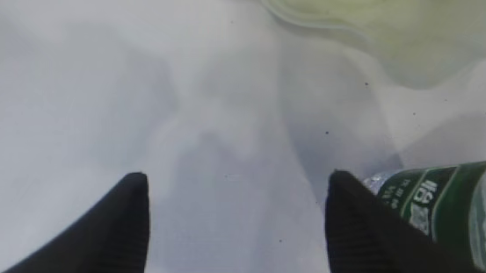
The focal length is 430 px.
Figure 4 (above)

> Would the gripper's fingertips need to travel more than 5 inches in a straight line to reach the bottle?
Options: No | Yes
No
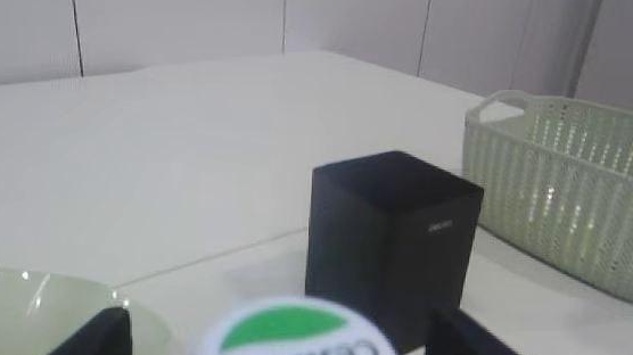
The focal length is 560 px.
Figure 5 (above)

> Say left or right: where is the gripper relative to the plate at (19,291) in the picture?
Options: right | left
right
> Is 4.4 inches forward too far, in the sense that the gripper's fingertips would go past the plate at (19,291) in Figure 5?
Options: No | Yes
No
